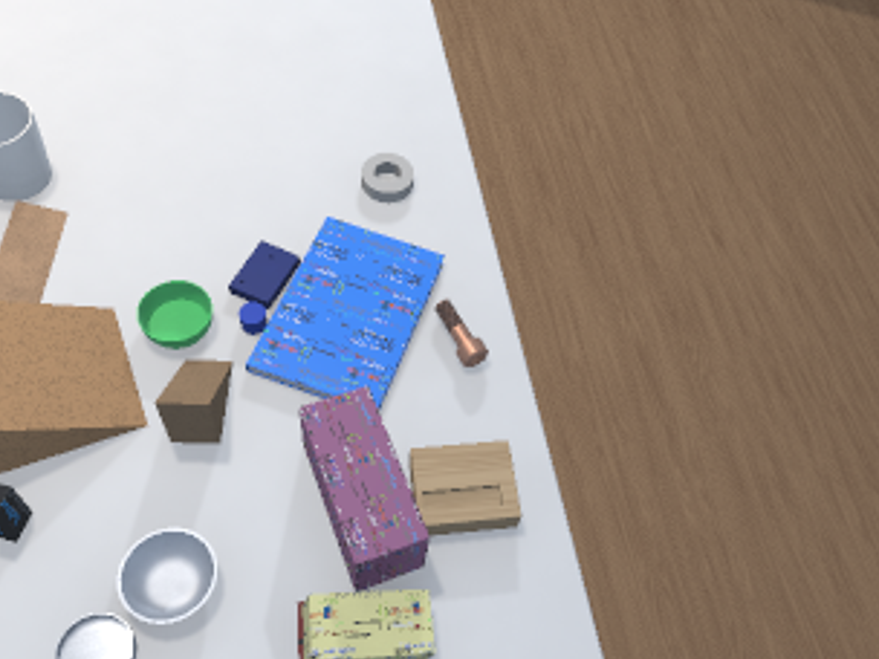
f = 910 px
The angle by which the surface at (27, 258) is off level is 16°.
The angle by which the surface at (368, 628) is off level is 12°.
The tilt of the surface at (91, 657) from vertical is 90°.
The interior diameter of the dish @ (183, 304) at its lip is 0.072 meters.
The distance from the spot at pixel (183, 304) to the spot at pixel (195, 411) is 0.178 meters.
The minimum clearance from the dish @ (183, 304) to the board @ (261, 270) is 0.027 meters.
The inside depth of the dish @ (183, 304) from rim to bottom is 0.026 meters.
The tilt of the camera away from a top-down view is 32°.
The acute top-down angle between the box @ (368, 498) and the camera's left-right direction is 68°.
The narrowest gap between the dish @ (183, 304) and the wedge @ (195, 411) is 0.012 meters.
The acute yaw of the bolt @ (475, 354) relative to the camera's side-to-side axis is 62°.
